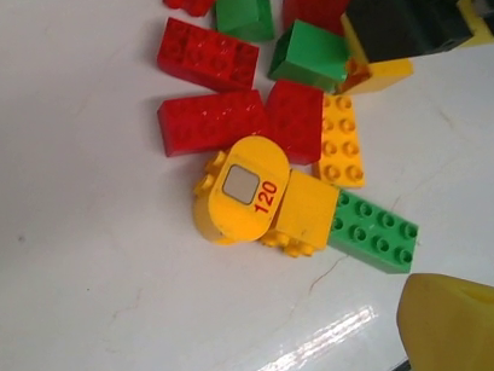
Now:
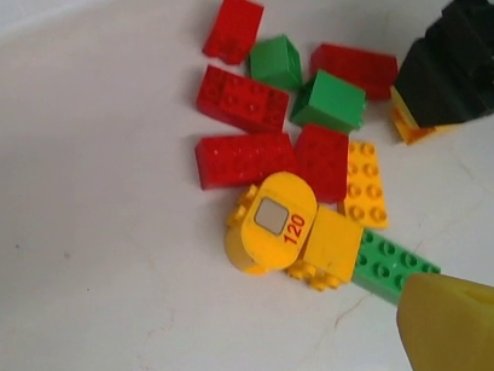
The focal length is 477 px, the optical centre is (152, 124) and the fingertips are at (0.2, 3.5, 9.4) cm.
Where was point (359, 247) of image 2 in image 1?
[334, 210]
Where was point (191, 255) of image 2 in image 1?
[156, 228]
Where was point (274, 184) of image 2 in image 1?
[244, 149]
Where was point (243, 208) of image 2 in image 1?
[210, 177]
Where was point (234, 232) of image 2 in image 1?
[202, 203]
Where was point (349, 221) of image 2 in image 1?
[324, 183]
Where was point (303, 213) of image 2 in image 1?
[275, 179]
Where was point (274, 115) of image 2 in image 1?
[243, 71]
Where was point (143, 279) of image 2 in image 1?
[105, 258]
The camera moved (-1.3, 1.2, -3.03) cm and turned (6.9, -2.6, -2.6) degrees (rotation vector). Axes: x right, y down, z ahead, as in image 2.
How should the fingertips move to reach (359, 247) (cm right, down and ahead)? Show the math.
In image 1: (334, 210)
Lens distortion: small
Without the rotation = (334, 210) rotated by (-6.9, 2.6, 2.6) degrees = (360, 282)
Shift in y = 282 - 247 = 35 px
Pixels from centre = 282 - 124 = 158 px
Depth = (focal length · move down - pixels from centre · move ahead) / shift = (477 · 1.2 - 158 · (-3.03)) / 35 = (572.4 - (-478.74)) / 35 = 1051.14 / 35 = 30.0 cm
Right of the camera = (x - centre x) · depth / focal length = (359 - 152) · 30.0 / 477 = 13.0 cm
Down from the camera = (y - centre y) · depth / focal length = (247 - 124) · 30.0 / 477 = 7.7 cm
Offset = (right, down, depth) - fingertips = (13.0, 7.7, 30.0) - (0.2, 3.5, 9.4) = (12.8, 4.2, 20.6) cm
Between the fingers? no
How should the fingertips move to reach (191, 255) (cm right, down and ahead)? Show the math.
In image 1: (156, 228)
Lens distortion: small
Without the rotation = (156, 228) rotated by (-6.9, 2.6, 2.6) degrees = (172, 291)
Shift in y = 291 - 255 = 36 px
Pixels from centre = 291 - 124 = 167 px
Depth = (focal length · move down - pixels from centre · move ahead) / shift = (477 · 1.2 - 167 · (-3.03)) / 36 = (572.4 - (-506.01)) / 36 = 1078.41 / 36 = 30.0 cm
Right of the camera = (x - centre x) · depth / focal length = (191 - 152) · 30.0 / 477 = 2.5 cm
Down from the camera = (y - centre y) · depth / focal length = (255 - 124) · 30.0 / 477 = 8.2 cm
Offset = (right, down, depth) - fingertips = (2.5, 8.2, 30.0) - (0.2, 3.5, 9.4) = (2.3, 4.7, 20.6) cm
Between the fingers? no
